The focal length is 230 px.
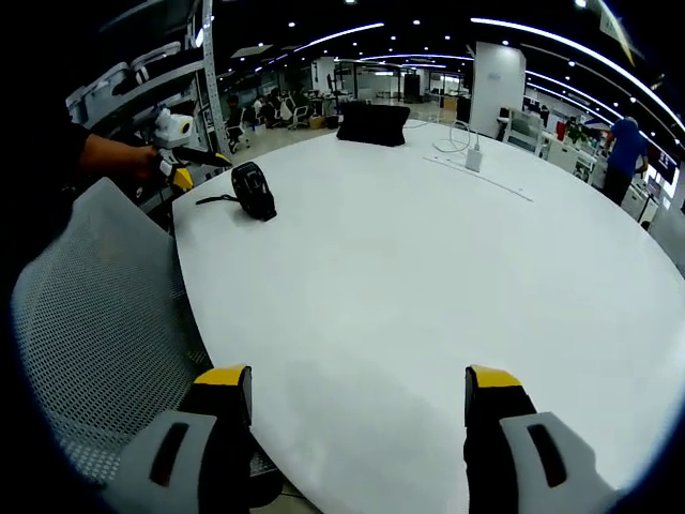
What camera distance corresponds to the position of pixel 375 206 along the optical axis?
0.35m

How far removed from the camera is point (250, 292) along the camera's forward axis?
243 mm

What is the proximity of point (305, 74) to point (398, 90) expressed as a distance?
242.5 centimetres

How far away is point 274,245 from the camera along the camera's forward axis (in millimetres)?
299

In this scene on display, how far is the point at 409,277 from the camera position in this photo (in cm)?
24.2

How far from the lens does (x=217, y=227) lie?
0.35 m

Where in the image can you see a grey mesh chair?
(96, 320)

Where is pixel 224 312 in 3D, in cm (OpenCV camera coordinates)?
(-14.3, 5.6, 22.4)

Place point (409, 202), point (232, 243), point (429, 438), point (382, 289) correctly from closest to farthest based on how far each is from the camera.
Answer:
point (429, 438), point (382, 289), point (232, 243), point (409, 202)

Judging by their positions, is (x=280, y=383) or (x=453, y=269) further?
(x=453, y=269)

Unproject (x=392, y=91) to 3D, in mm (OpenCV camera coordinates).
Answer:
(1074, -4453, 4636)

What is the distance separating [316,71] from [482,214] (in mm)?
6091

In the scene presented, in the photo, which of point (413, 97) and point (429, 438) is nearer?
point (429, 438)

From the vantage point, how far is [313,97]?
4199mm

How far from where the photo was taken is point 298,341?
0.20 metres

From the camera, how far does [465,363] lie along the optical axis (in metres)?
0.17

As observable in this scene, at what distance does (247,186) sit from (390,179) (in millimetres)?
266

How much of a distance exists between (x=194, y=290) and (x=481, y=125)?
6.17 m
